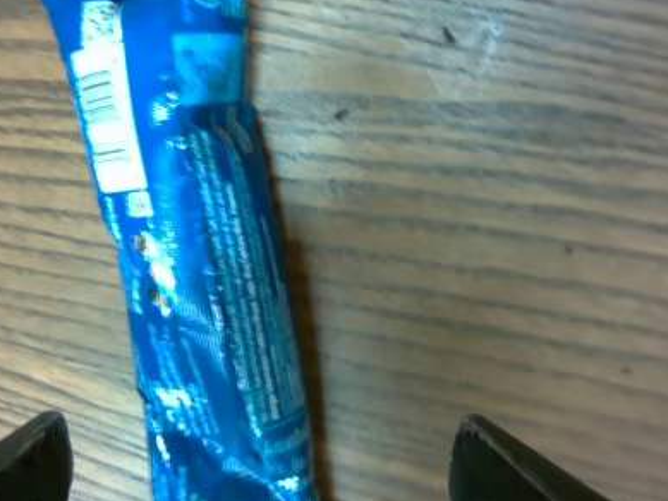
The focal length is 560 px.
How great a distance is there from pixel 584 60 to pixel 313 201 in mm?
82

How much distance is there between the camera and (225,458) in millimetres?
164

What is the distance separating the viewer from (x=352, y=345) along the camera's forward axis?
0.180 metres

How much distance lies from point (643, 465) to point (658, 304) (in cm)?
5.1

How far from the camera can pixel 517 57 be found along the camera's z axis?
0.157 m

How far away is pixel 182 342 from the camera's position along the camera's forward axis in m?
0.154

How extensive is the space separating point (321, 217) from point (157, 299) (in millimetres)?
55

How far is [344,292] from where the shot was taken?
0.575ft

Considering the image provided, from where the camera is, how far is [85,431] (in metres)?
0.193

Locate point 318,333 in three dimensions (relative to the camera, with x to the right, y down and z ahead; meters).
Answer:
(-0.005, 0.026, 0.179)

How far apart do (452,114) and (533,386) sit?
0.086 meters

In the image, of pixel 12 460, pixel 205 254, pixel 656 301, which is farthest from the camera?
pixel 656 301

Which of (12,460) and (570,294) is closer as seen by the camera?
(12,460)

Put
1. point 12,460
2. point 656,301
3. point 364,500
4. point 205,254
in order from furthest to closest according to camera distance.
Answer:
point 364,500 > point 656,301 > point 205,254 > point 12,460

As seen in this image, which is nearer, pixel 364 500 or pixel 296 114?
pixel 296 114

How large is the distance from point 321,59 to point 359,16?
0.015m

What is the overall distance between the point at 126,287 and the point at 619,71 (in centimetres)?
14.7

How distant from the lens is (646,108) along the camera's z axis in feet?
0.521

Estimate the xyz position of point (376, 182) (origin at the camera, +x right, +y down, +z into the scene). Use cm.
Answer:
(1.2, -2.0, 16.7)

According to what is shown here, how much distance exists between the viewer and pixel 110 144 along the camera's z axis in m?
0.146

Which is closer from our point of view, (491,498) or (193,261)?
(491,498)

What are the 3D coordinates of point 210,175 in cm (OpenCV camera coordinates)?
(-3.3, -2.0, 14.5)

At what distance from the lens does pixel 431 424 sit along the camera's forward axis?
0.605 feet
